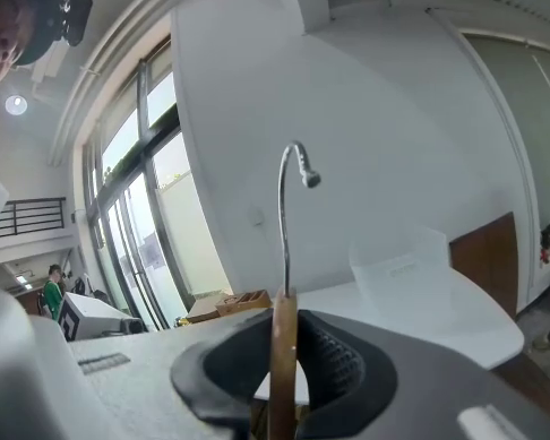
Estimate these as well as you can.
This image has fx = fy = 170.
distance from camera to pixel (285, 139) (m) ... 1.024
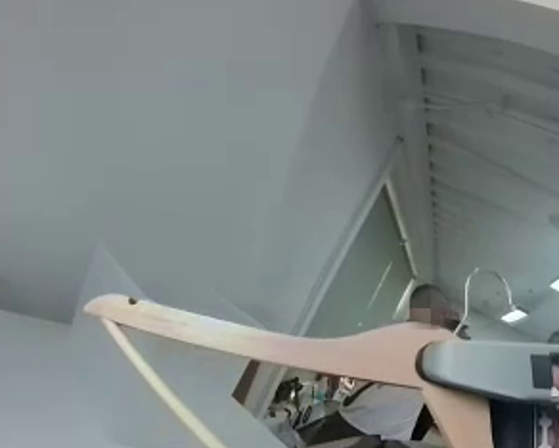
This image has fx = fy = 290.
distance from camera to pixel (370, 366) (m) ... 0.144
